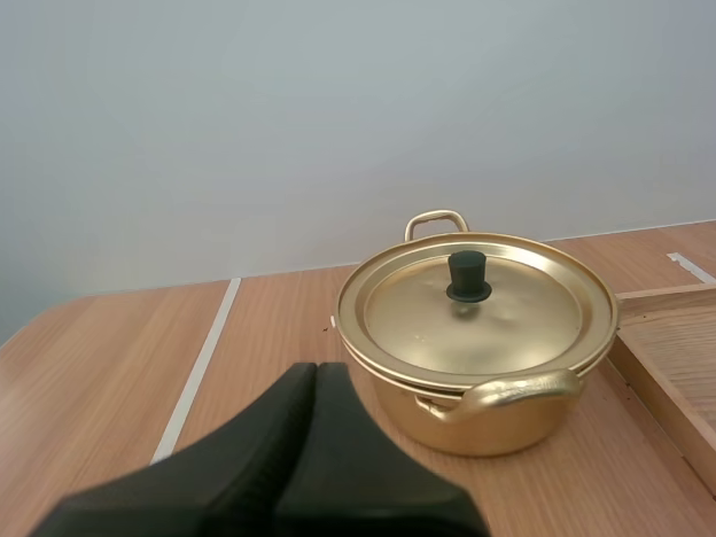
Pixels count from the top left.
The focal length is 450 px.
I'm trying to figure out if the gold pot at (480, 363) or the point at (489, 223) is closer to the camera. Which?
the gold pot at (480, 363)
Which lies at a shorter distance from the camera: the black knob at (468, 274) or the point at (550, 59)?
the black knob at (468, 274)
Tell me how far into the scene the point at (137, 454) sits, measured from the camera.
29.9 centimetres
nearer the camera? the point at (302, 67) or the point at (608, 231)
the point at (302, 67)
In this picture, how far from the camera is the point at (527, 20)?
37.6 centimetres
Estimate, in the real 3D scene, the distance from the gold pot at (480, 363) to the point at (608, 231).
34.3 centimetres
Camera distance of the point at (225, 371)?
36.6 centimetres
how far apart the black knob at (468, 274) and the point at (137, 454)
24.8 centimetres
